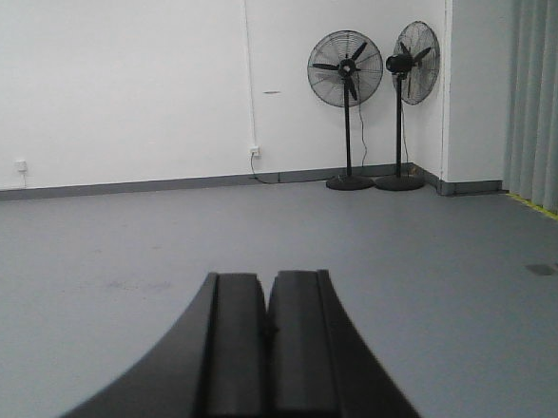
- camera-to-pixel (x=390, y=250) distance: 2.55 m
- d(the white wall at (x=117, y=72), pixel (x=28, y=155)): 1.10 m
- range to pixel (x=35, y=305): 2.20 m
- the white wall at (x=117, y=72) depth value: 3.86 m
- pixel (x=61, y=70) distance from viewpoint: 3.86 m
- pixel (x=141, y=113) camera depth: 3.97 m
